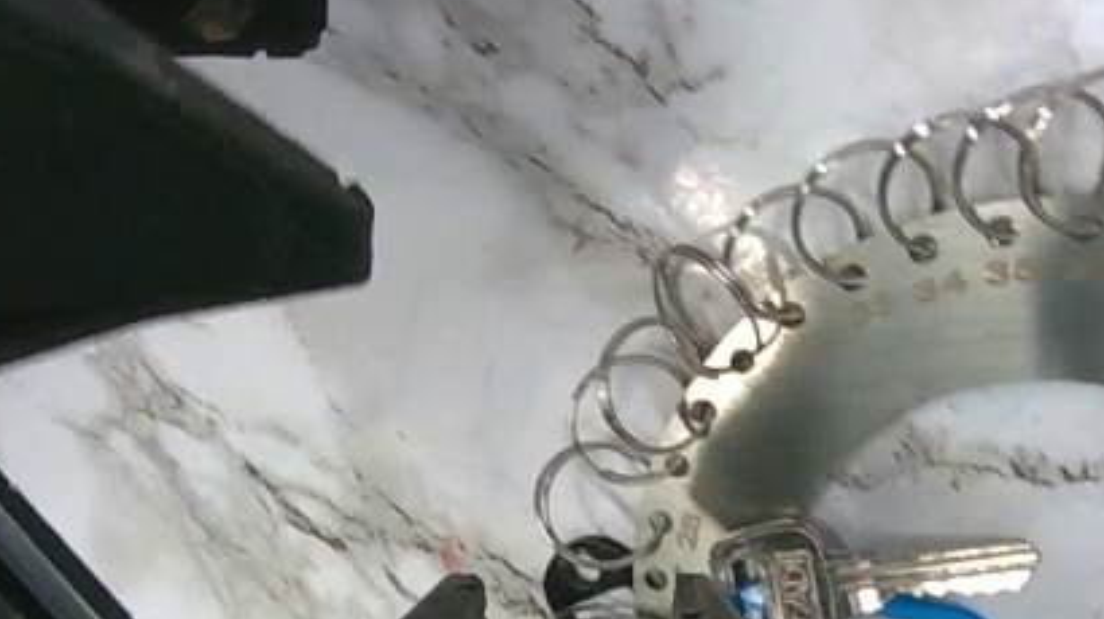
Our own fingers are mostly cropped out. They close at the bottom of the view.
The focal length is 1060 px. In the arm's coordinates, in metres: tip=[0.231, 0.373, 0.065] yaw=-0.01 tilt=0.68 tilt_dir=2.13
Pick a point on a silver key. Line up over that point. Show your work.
Silver key: pixel (792, 585)
Where the gripper would land: (688, 493)
Offset right in the image ≈ 0.020 m
Offset up in the image ≈ -0.012 m
Image right, in the arm's axes = (cos(yaw), sin(yaw)) = (cos(-0.01), sin(-0.01)) = (1.000, -0.010)
Image up, in the arm's axes = (-sin(yaw), cos(yaw)) = (0.010, 1.000)
Move = offset right × image right + offset up × image up = 0.020 × (1.000, -0.010) + (-0.012) × (0.010, 1.000) = (0.020, -0.012) m
Goal = tip + move = (0.231, 0.373) + (0.020, -0.012) = (0.251, 0.361) m
Length of the move = √(0.020² + (-0.012)²) = 0.023 m
Lined up already (within 0.02 m)? 0.023 ≥ 0.02, so no
